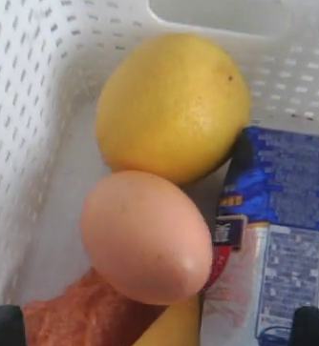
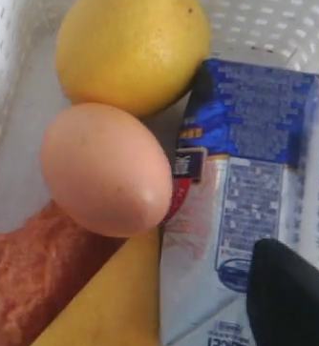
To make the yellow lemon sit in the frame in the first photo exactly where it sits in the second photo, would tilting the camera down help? yes
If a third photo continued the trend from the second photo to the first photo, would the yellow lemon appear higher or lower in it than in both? lower
